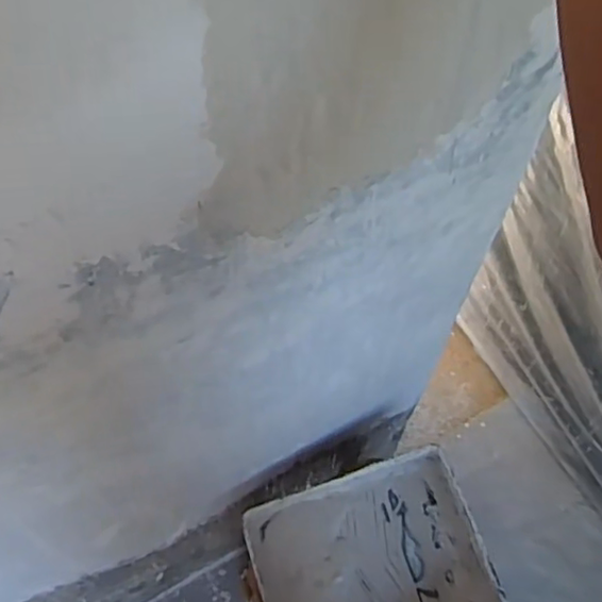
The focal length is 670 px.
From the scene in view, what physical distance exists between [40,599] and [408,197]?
848mm

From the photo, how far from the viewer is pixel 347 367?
37.11 inches

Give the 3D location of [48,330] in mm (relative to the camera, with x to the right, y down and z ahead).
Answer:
(-204, 24, 539)

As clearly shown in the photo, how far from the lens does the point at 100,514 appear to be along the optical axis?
884mm

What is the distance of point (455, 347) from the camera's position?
5.743 ft

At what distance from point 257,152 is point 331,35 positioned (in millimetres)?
100

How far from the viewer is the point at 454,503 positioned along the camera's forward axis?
108.3 cm

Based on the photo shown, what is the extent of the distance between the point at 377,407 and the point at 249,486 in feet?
0.854

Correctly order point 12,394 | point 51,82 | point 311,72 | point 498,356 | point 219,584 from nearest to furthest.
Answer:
point 51,82 < point 311,72 < point 12,394 < point 219,584 < point 498,356

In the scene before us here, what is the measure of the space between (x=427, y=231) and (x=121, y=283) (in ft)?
1.168

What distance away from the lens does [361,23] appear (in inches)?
18.58

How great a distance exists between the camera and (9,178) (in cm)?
41.3

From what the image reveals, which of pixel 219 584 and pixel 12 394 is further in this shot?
pixel 219 584

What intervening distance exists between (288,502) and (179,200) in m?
0.705

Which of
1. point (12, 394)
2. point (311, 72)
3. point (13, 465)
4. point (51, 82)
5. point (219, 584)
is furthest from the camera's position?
point (219, 584)

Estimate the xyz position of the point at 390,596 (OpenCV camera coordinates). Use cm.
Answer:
(14.0, 45.9, 104.3)

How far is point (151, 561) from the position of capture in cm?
119.4

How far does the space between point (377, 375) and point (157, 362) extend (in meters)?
0.447

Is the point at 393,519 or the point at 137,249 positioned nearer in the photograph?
the point at 137,249

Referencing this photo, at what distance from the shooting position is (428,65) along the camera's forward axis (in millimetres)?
540

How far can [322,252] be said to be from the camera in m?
0.671

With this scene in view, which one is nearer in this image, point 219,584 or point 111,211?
point 111,211

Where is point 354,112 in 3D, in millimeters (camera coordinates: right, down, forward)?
(42, -149, 535)
